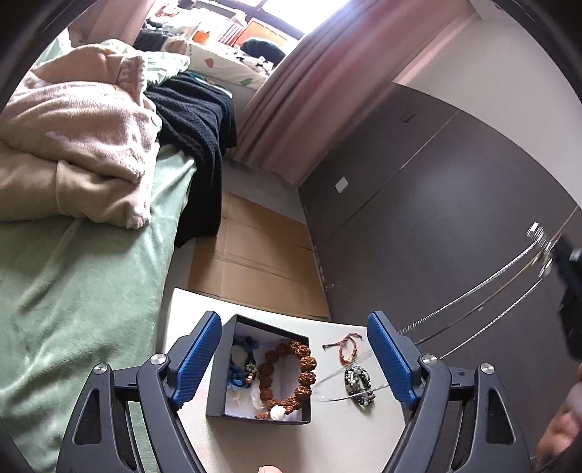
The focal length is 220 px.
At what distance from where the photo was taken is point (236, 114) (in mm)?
1208

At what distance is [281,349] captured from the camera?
0.27 metres

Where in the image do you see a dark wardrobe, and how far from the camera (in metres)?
(437, 182), 0.782 metres

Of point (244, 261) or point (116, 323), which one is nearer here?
point (116, 323)

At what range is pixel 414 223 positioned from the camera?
0.84 metres

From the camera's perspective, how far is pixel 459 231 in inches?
25.96

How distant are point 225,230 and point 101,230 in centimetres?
80.7

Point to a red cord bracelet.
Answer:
(346, 346)

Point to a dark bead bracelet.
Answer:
[358,382]

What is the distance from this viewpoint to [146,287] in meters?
0.24

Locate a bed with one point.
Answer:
(73, 284)

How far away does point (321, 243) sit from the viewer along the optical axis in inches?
52.12

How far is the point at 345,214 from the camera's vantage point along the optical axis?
48.23 inches

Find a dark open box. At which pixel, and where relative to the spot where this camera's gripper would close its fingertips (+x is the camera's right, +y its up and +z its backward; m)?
(218,382), offset (-0.075, -0.096, -0.060)

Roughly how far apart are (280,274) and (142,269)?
836 millimetres

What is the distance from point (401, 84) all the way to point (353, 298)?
4.748 ft

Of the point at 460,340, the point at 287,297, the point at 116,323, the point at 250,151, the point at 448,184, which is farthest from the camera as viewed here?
the point at 250,151

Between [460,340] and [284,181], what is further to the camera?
[284,181]

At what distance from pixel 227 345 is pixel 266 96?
4.495 feet

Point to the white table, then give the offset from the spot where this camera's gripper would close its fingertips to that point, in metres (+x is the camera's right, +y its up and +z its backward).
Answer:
[338, 437], offset (0.070, -0.246, -0.121)

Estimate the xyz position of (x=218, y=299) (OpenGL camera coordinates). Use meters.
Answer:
(-0.277, -0.172, -0.795)

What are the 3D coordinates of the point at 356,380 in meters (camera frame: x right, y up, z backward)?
(0.109, -0.219, -0.331)

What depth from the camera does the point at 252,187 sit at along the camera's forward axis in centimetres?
140.8
